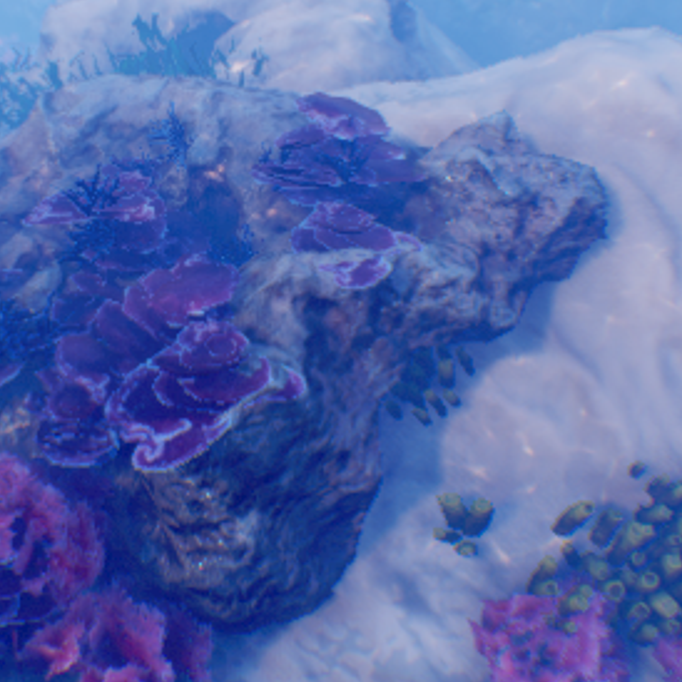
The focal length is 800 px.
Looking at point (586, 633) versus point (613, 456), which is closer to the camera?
point (586, 633)

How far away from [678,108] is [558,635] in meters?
5.32

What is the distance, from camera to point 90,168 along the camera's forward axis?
8.85 m

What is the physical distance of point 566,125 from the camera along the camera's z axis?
891 centimetres

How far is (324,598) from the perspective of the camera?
749 cm

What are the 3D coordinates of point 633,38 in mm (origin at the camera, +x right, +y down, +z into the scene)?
(3362, -3614, 9698)

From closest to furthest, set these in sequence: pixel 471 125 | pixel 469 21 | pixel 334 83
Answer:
1. pixel 471 125
2. pixel 334 83
3. pixel 469 21

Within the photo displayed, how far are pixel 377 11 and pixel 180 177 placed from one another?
5461 mm

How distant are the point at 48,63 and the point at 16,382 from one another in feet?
28.1

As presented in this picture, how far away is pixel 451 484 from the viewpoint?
8.33 m

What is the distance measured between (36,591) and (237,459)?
167cm

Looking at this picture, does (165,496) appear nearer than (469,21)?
Yes

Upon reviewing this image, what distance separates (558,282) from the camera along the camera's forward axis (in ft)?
28.3

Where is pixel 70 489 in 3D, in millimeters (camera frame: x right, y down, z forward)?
(-2211, 1174, 6480)

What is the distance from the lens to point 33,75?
13463mm

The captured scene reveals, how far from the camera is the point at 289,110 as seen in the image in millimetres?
9456

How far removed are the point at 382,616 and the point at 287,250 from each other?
125 inches

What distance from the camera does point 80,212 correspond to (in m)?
7.04

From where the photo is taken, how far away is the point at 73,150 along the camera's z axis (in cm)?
895

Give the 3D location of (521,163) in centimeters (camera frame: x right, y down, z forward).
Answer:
(171, -180, 811)

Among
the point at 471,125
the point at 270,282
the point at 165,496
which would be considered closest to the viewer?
the point at 165,496

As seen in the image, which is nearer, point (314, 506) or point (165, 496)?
point (165, 496)

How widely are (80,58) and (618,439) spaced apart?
10.4 meters
